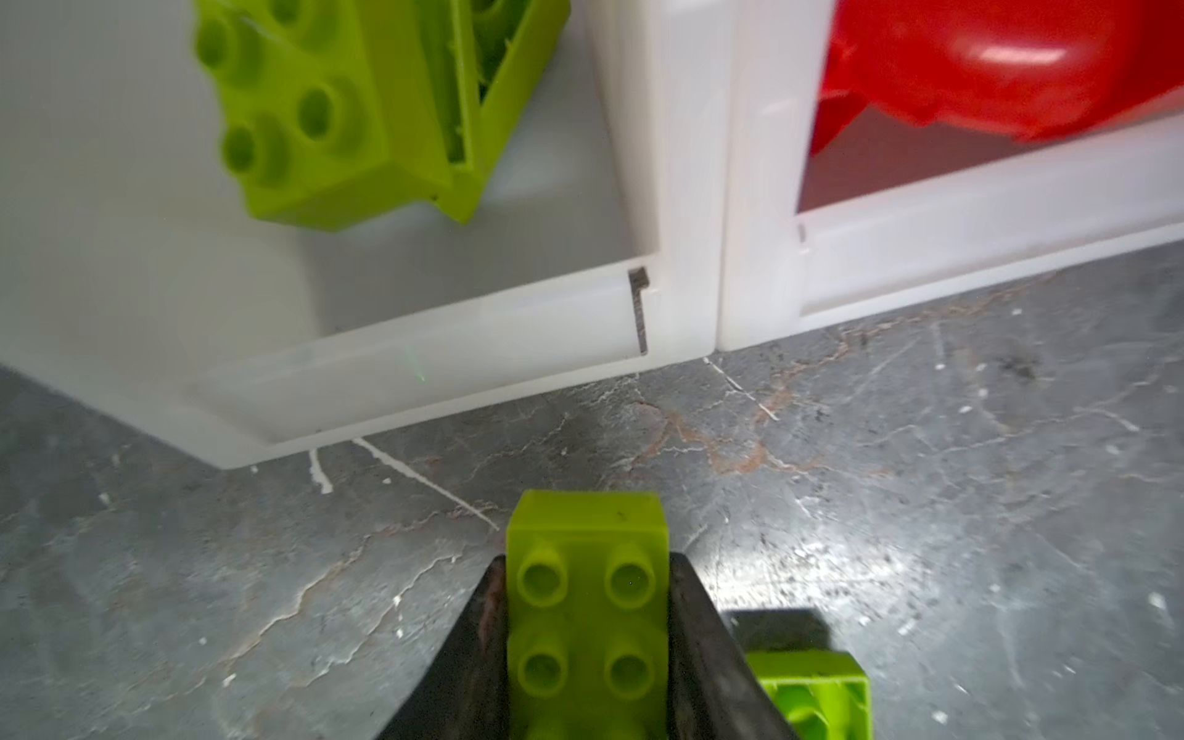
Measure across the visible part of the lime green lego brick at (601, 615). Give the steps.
Actual span ≈ 3.0 cm
Edge pixels: (509, 615), (666, 615)
Span in the image = 666 − 509 = 157 px
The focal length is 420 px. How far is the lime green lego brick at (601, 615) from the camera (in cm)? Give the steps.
Depth = focal length × actual span ÷ span in the image = 420 × 3.0 ÷ 157 = 8.0 cm
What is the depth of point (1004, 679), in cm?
11.8
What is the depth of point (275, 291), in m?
0.131
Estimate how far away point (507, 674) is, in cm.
8.1
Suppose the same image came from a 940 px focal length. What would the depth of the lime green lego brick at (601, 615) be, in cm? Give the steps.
Depth = focal length × actual span ÷ span in the image = 940 × 3.0 ÷ 157 = 18.0 cm
